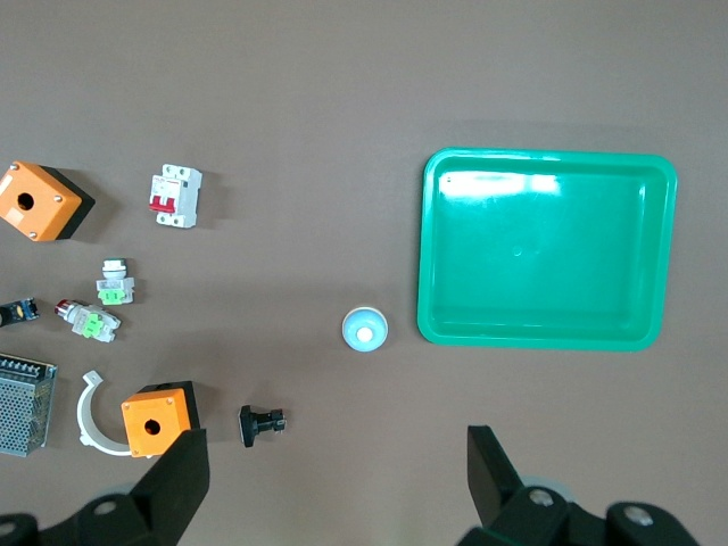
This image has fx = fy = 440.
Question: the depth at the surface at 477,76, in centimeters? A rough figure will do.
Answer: I'd say 58 cm.

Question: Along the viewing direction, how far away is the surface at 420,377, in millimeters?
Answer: That's 635 mm.

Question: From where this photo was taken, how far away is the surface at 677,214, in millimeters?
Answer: Depth: 600 mm.

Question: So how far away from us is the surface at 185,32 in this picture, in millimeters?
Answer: The surface at 185,32 sits about 582 mm away.

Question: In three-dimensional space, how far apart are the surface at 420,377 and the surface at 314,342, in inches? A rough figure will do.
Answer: Around 6 in, point to point.

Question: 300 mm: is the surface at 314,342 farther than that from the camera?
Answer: Yes

